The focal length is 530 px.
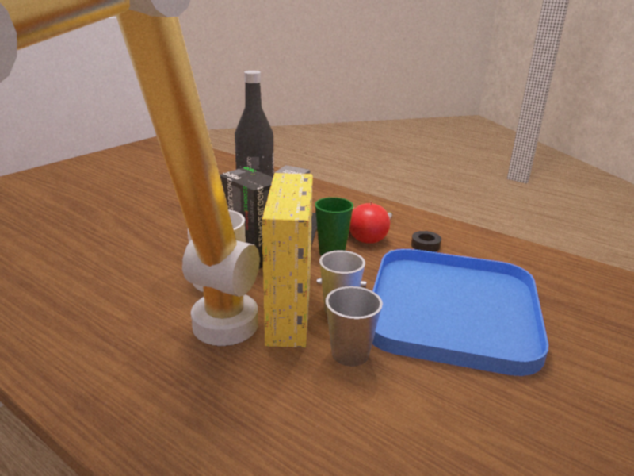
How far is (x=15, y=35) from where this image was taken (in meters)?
0.395

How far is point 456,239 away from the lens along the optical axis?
105.5 cm

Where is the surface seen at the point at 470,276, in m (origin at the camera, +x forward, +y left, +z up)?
(0.924, -0.268, -0.067)

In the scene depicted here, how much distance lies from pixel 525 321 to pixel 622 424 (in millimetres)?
205

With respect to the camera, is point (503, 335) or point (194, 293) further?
point (194, 293)

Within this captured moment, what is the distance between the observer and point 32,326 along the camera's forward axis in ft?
2.523

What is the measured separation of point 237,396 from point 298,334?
12.3 cm

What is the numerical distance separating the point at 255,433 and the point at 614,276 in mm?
708

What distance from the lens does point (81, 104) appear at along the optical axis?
55.32 inches

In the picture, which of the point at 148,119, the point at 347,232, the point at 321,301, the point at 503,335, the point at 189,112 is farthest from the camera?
the point at 148,119

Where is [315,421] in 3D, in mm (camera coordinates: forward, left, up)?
(623, 2, -216)

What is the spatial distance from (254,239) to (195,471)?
42.0 cm

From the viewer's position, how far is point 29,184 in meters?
1.252

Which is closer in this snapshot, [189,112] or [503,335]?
[189,112]

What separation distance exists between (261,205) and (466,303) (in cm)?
37.1

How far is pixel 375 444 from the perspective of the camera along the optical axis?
59.5 centimetres

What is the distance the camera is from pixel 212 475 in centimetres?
55.3

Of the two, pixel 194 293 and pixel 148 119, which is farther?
pixel 148 119

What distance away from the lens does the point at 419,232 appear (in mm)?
1039

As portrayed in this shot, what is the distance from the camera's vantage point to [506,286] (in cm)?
89.7

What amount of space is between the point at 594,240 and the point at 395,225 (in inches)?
71.46

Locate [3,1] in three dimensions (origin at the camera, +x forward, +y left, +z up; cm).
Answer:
(38.4, 22.8, 17.2)

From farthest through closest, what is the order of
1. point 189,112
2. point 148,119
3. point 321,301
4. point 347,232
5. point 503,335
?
1. point 148,119
2. point 347,232
3. point 321,301
4. point 503,335
5. point 189,112
